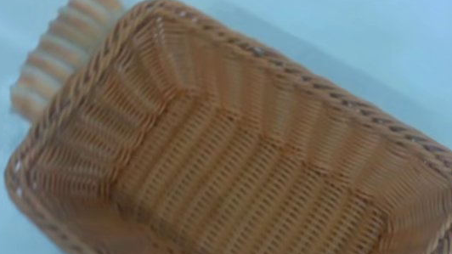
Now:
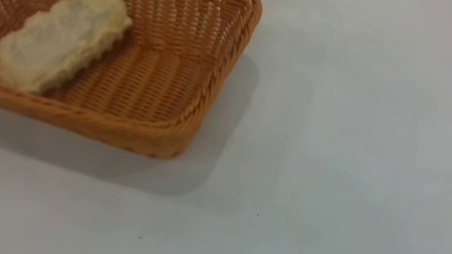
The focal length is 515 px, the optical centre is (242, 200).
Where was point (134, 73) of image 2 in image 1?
[287, 207]
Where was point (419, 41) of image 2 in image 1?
out of view
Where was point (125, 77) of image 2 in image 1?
[275, 212]
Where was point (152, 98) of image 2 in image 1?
[302, 252]
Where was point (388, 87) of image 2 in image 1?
out of view
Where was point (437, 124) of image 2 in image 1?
out of view
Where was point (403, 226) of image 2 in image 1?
out of view
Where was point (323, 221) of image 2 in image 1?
out of view
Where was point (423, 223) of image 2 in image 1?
out of view
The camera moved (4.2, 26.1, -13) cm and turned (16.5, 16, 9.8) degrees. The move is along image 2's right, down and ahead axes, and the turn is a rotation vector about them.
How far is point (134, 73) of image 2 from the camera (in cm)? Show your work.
Same point in image 1: (287, 207)
Lens distortion: small
With the camera's turn undone = (287, 207) rotated by (-16.5, -16, -9.8) degrees = (154, 366)
Disparity in y = 366 - 73 = 293 px
Pixels from centre = 366 - 200 = 166 px
Depth = (focal length * move down - pixels from centre * move ahead) / disparity = (515 * 26.1 - 166 * (-13)) / 293 = (13441.5 - (-2158)) / 293 = 15599.5 / 293 = 53.2 cm
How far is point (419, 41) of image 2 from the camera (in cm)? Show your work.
Same point in image 1: out of view, so can't triangulate
Estimated depth: about 60.0 cm
